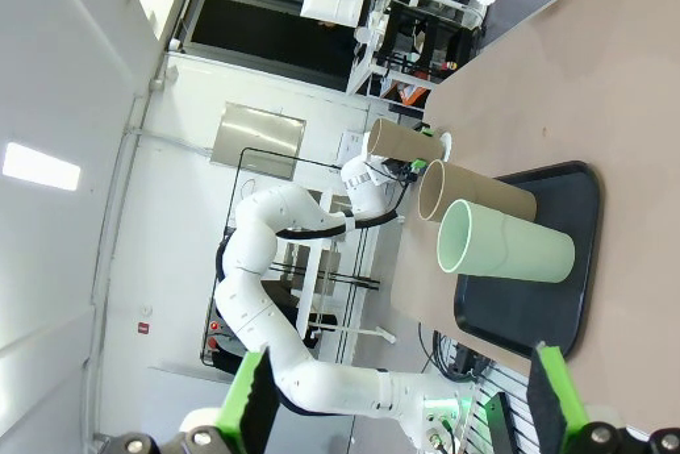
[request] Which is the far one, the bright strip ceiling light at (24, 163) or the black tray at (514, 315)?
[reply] Probably the bright strip ceiling light.
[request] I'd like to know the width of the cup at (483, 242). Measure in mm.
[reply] The cup at (483, 242): about 73 mm.
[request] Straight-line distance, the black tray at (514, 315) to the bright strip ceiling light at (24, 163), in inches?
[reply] Roughly 106.1 in.
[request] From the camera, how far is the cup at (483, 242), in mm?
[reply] Maybe 511 mm.
